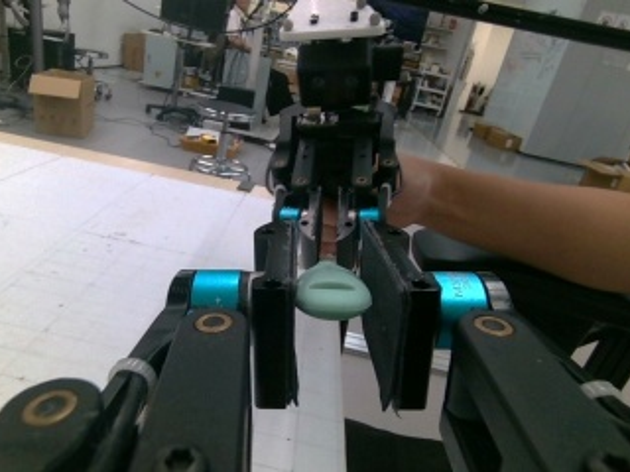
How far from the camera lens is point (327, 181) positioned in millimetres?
236

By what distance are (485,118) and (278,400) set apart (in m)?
5.55

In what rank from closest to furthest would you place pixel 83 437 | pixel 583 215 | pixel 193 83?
1. pixel 83 437
2. pixel 583 215
3. pixel 193 83

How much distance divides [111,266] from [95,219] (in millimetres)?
94

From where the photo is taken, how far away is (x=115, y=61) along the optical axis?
4453 mm

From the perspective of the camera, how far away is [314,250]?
0.20 metres

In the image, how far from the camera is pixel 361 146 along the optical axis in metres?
0.24

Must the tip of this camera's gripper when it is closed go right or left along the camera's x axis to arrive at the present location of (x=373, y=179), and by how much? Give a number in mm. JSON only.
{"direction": "right", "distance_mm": 29}

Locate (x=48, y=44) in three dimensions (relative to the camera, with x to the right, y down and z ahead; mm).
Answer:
(-2220, -1600, 3386)

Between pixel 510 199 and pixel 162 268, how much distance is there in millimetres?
287

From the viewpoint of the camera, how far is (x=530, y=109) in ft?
15.92

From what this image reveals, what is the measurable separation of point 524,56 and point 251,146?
331.8cm

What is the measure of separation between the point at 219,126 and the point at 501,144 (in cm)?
336.3

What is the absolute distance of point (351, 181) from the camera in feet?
0.77

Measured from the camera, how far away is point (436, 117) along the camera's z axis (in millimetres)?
5249

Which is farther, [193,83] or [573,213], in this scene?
[193,83]

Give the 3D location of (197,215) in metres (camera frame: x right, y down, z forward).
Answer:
(-0.131, -0.023, 0.470)

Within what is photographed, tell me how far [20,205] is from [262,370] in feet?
1.41

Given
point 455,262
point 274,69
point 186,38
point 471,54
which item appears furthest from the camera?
point 471,54

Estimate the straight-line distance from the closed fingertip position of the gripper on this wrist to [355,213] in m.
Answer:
0.09

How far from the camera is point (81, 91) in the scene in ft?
8.57

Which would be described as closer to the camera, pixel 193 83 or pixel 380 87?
pixel 380 87

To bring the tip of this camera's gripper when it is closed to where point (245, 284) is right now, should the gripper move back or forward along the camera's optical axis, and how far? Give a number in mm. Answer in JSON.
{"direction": "back", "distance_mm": 32}

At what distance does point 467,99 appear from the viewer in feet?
16.70

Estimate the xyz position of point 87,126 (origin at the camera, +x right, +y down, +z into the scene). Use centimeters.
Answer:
(-155.3, -74.7, 280.8)

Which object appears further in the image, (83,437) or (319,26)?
(319,26)

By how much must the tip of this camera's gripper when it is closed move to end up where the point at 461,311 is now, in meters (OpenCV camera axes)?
(0.025, 0.006, -0.035)
